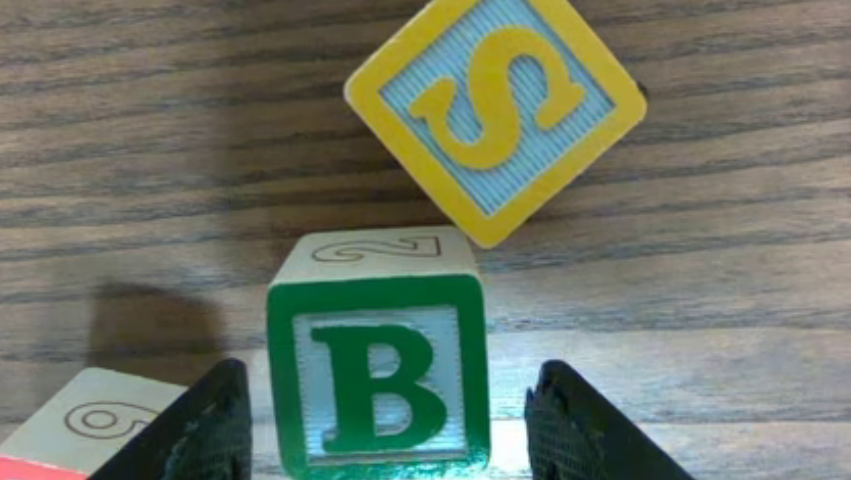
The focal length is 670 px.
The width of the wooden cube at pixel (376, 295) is 3.0cm.
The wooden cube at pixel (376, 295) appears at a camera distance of 8.9cm.
